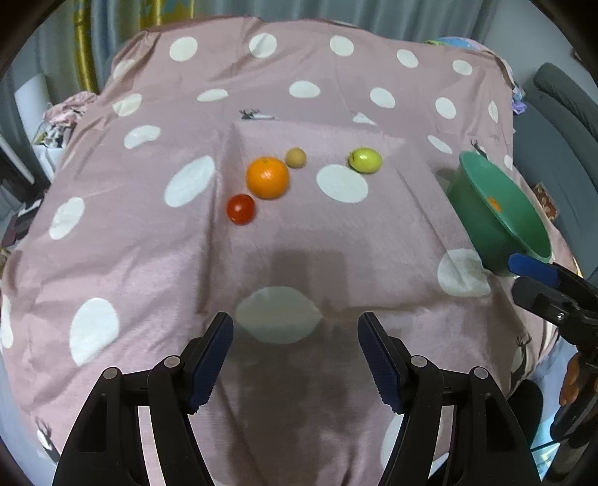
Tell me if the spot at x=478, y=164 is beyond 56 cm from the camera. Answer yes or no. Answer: no
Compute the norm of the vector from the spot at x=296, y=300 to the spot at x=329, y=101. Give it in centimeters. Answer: about 43.3 cm
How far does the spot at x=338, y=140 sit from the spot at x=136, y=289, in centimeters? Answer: about 31.1 cm
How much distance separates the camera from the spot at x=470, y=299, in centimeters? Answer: about 17.3 cm
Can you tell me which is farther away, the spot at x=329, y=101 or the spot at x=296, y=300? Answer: the spot at x=329, y=101
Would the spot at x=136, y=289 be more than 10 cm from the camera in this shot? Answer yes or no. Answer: yes
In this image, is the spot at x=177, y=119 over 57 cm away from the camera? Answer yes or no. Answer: no
